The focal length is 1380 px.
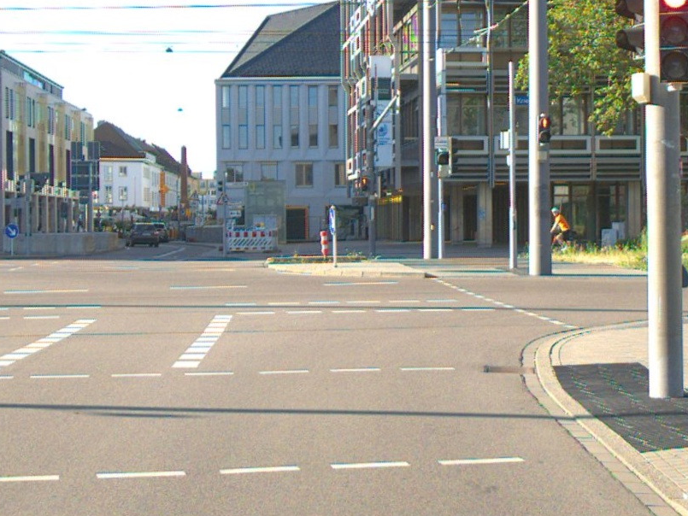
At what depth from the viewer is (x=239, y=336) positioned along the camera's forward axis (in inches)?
675

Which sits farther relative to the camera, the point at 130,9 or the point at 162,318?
the point at 130,9

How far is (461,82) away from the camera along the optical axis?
66423 millimetres

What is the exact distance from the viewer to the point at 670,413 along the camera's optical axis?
408 inches

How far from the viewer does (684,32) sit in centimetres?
5539

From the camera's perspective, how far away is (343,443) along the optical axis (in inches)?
359

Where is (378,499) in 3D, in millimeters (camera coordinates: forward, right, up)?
(7545, 188, -1252)

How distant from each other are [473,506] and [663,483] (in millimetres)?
1290

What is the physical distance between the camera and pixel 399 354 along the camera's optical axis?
14.7 m

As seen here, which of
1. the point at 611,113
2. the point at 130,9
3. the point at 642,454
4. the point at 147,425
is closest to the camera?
the point at 642,454

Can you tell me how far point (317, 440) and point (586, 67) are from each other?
50652 mm

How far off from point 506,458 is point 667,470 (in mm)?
998

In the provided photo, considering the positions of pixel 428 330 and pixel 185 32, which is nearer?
pixel 428 330

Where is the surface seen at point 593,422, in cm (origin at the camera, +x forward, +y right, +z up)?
(1013, 183, -115)

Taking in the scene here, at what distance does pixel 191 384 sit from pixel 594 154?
56039 mm

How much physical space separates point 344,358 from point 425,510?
718 centimetres

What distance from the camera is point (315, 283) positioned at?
88.6ft

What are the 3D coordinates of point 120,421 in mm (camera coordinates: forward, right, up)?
(10051, -1611, -1127)

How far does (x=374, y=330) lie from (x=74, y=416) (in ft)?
25.8

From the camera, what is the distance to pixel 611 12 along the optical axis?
59.7m

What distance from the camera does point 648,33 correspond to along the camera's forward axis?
5673 cm

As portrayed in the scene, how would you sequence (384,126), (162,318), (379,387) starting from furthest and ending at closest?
1. (384,126)
2. (162,318)
3. (379,387)
